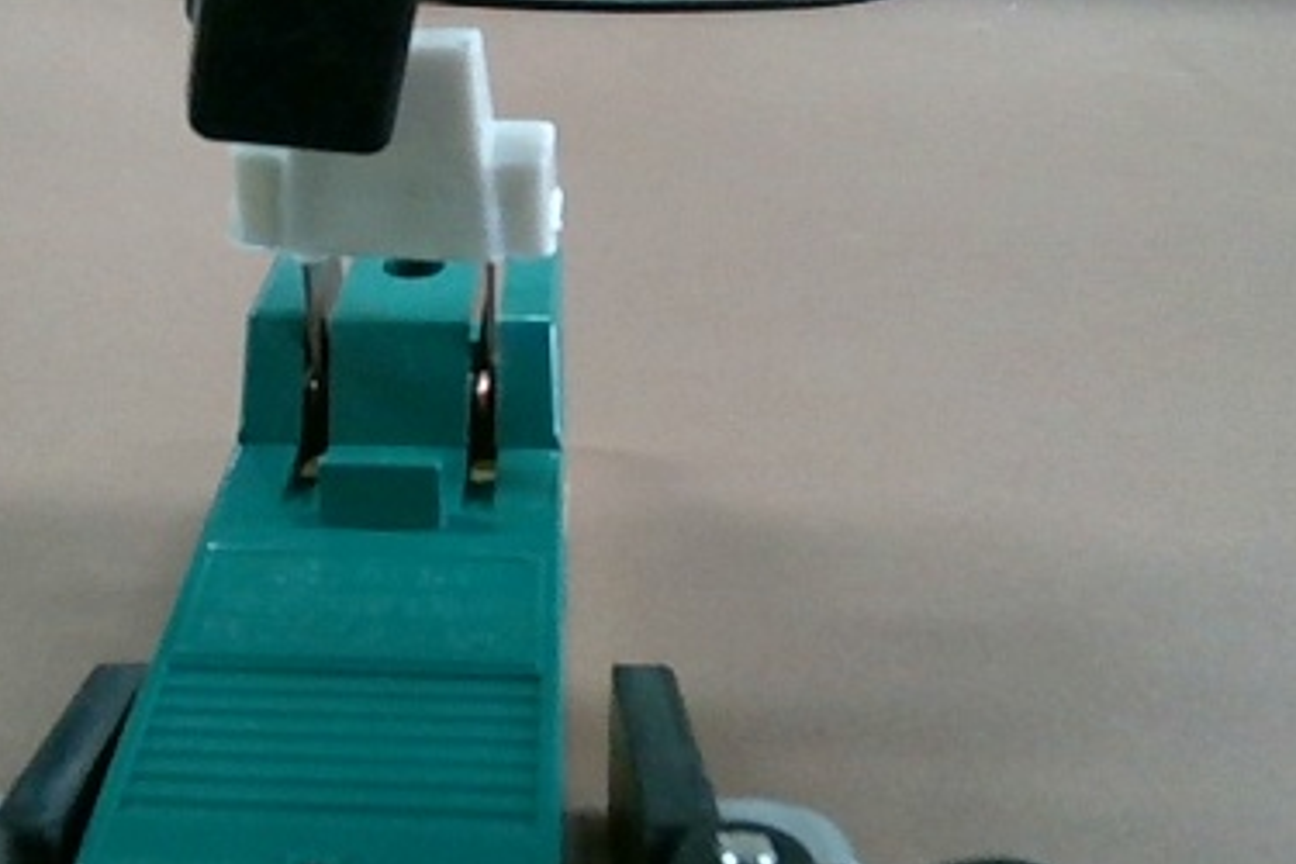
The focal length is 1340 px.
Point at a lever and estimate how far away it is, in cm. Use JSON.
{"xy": [461, 171], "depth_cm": 16.3}
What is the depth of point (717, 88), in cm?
43.6
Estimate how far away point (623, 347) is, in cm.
27.0
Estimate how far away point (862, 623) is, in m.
0.192
